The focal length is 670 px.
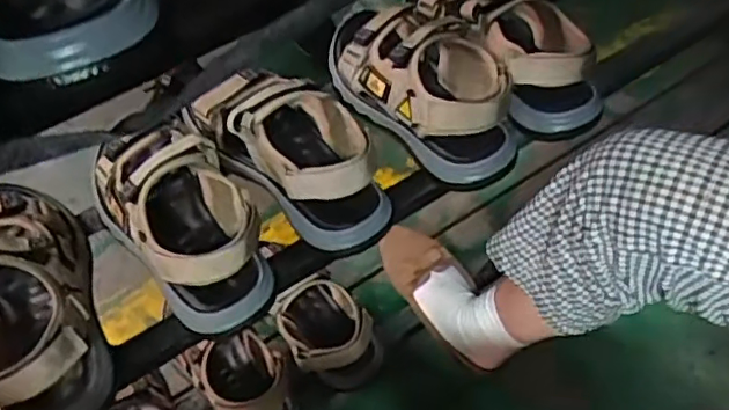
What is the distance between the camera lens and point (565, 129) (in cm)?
68.6

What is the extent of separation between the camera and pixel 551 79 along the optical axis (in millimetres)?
664

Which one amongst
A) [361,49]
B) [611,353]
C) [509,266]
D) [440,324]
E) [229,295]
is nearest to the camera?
[229,295]

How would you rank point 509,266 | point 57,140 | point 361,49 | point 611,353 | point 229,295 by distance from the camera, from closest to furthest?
point 57,140 < point 229,295 < point 509,266 < point 361,49 < point 611,353

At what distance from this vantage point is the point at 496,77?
26.66 inches

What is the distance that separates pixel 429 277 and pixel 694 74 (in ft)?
2.17

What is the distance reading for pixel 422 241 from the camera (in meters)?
0.93

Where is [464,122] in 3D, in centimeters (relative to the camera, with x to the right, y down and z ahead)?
(9.4, -7.8, 63.2)

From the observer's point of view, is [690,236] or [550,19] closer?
[690,236]

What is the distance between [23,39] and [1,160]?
0.07 m

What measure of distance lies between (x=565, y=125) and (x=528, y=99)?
0.05 meters

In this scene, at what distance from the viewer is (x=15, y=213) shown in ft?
2.00

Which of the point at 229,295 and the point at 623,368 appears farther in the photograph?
the point at 623,368

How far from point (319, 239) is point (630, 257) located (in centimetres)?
26.8

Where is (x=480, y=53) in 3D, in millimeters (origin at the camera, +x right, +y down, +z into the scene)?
(120, -155, 691)

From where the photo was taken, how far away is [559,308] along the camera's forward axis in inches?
24.86

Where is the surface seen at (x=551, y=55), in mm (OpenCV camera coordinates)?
(186, -149, 670)

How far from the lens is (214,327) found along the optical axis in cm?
57.7

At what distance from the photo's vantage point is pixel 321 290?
0.90 m

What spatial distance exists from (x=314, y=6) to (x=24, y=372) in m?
0.34

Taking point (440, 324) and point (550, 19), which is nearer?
point (550, 19)

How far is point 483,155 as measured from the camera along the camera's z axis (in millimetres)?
670

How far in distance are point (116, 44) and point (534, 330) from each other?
56.0 cm
